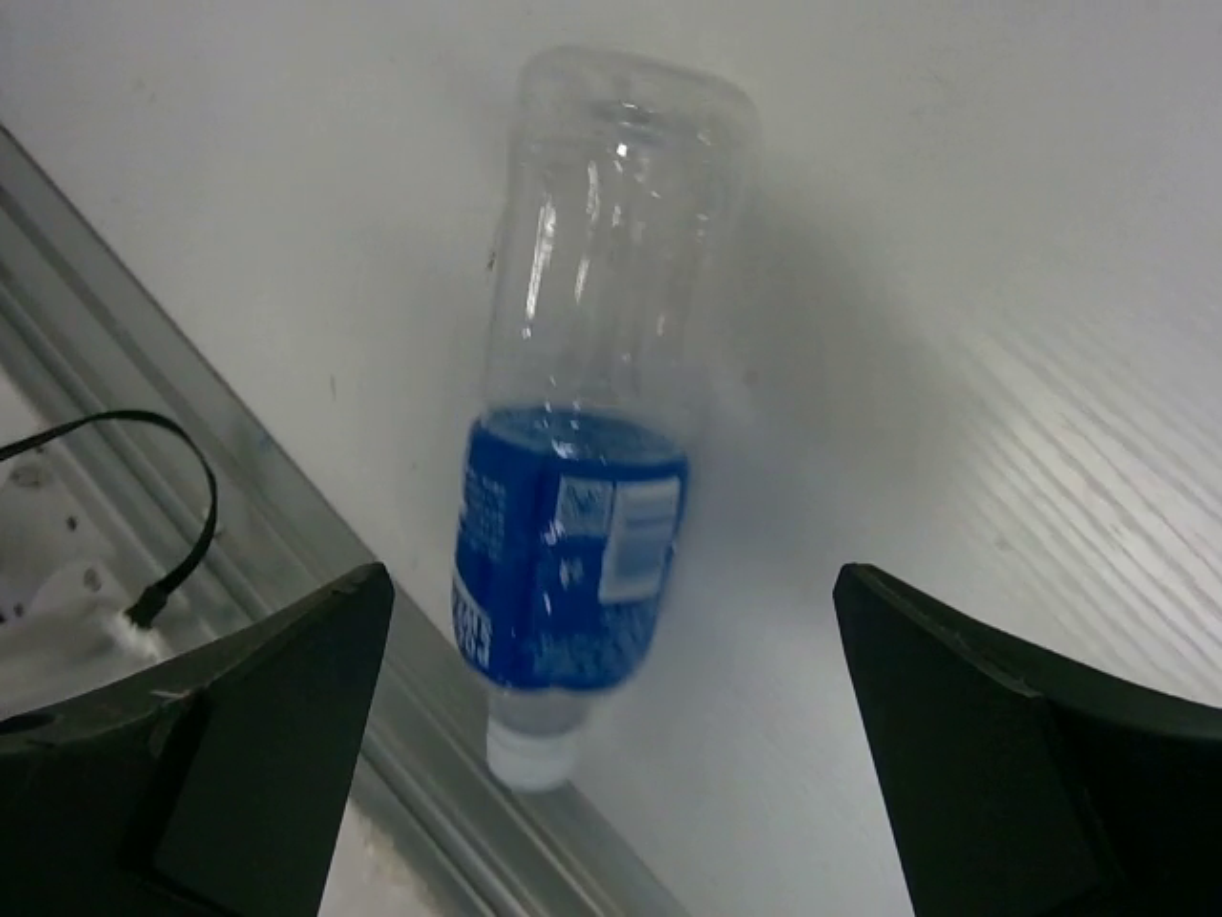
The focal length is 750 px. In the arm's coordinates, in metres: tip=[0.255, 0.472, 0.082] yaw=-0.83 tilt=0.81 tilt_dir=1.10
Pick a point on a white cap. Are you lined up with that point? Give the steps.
White cap: pixel (527, 763)
Spot straight below the gripper: (717, 511)
Error right in the picture ≈ -0.052 m
Error up in the picture ≈ -0.076 m
Picture right, in the arm's axes = (cos(yaw), sin(yaw)) = (cos(-0.83), sin(-0.83)) = (0.675, -0.738)
Picture up, in the arm's axes = (-sin(yaw), cos(yaw)) = (0.738, 0.675)
Move = error right · picture right + error up · picture up = -0.052 · (0.675, -0.738) + (-0.076) · (0.738, 0.675) = (-0.091, -0.013) m
New position = tip + move = (0.255, 0.472) + (-0.091, -0.013) = (0.164, 0.459) m
Length of the move = √((-0.091)² + (-0.013)²) = 0.092 m
Lined up (within 0.02 m)? 0.092 ≥ 0.02, so no
